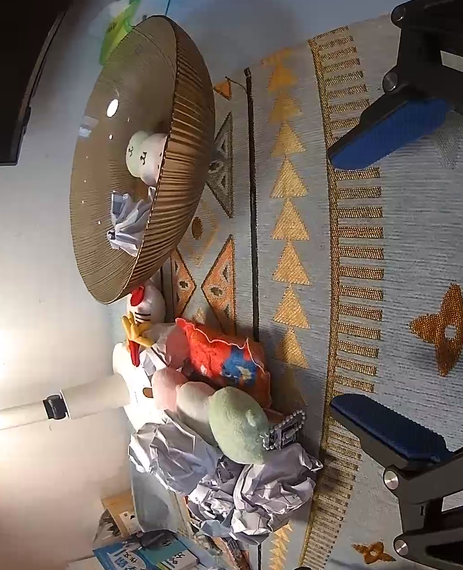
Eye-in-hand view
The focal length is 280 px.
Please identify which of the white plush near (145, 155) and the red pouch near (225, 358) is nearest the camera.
red pouch
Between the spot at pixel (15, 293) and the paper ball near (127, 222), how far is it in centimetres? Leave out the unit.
26.8
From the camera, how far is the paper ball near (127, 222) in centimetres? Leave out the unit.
21.4
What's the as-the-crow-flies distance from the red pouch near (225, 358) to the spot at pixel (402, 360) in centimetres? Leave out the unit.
11.4
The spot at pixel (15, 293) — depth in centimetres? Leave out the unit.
32.2
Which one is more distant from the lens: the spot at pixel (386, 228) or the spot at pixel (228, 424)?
spot at pixel (228, 424)
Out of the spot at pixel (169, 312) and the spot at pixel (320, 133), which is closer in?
spot at pixel (320, 133)
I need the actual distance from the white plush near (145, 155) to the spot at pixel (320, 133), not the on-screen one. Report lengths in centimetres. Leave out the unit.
16.0
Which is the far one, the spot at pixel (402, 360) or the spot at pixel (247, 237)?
spot at pixel (247, 237)
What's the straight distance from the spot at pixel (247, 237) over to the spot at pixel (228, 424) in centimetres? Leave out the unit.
12.4
